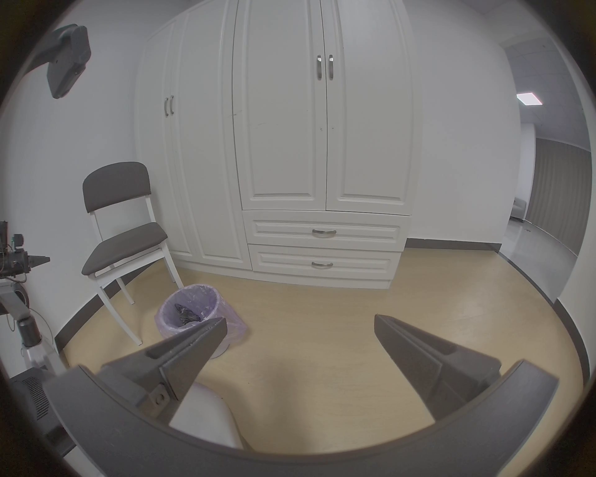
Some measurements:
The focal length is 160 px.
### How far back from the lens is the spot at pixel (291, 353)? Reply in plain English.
The camera sees the spot at pixel (291, 353) at a depth of 550 millimeters.

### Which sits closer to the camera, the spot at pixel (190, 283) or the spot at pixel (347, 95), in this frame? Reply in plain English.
Of the spot at pixel (190, 283) and the spot at pixel (347, 95), nearest the camera position is the spot at pixel (347, 95).

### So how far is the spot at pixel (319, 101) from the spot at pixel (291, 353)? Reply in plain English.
From the spot at pixel (319, 101) to the spot at pixel (291, 353) it is 983 millimeters.

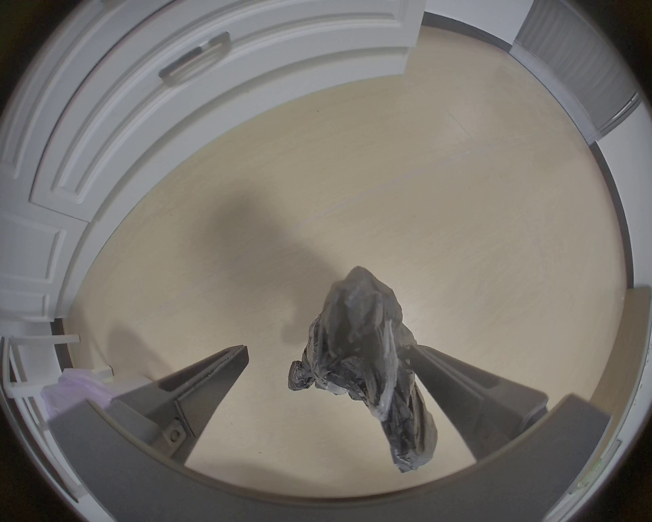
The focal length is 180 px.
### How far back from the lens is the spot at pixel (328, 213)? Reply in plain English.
The camera sees the spot at pixel (328, 213) at a depth of 236 millimeters.

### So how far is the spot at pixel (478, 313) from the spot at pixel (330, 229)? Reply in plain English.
From the spot at pixel (478, 313) to the spot at pixel (330, 229) it is 254 millimeters.

